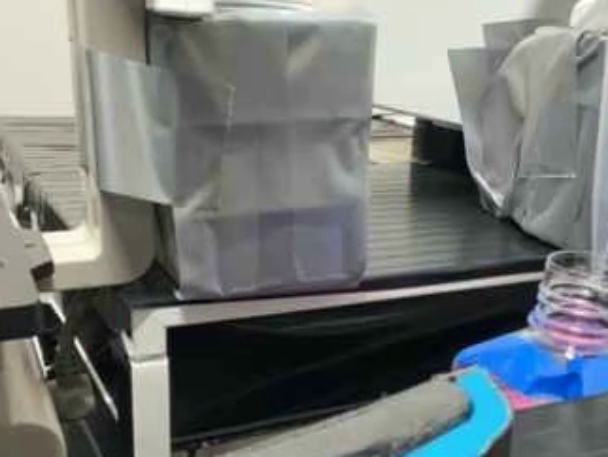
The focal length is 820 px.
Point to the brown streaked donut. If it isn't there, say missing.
missing
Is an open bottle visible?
yes
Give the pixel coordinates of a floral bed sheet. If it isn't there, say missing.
missing
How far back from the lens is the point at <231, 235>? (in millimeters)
341 millimetres
